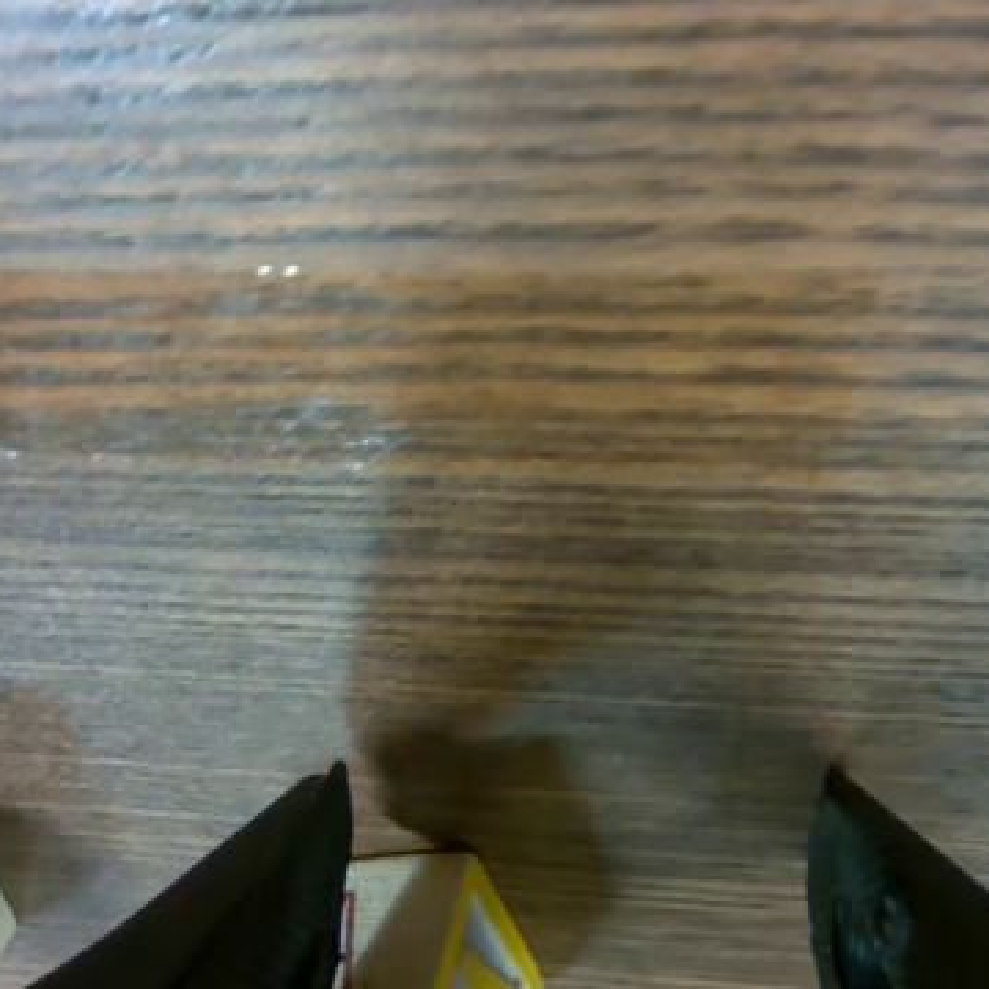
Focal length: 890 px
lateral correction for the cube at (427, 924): Left.
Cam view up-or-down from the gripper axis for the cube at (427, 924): Down.
